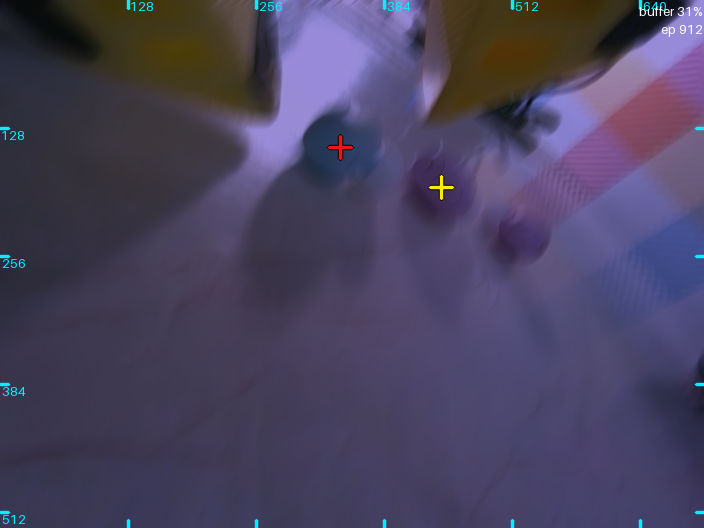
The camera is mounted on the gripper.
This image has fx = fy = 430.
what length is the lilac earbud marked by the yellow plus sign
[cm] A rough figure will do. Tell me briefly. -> Somewhere around 2 centimeters.
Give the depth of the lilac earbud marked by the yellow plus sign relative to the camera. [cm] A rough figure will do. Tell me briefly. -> It's roughly 12 centimeters from the lens.
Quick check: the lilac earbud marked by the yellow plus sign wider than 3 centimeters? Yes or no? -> No.
